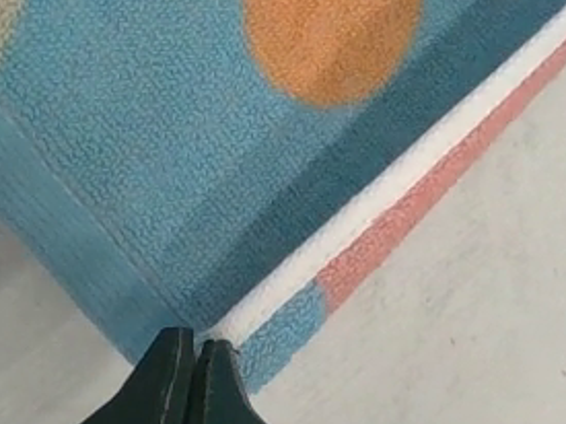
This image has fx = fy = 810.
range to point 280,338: 17.1 cm
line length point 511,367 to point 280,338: 14.2 cm
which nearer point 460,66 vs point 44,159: point 44,159
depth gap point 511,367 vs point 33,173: 12.5 cm
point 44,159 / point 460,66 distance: 10.0 cm
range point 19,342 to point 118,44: 7.2 cm
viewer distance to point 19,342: 18.2 cm
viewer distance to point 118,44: 16.2 cm
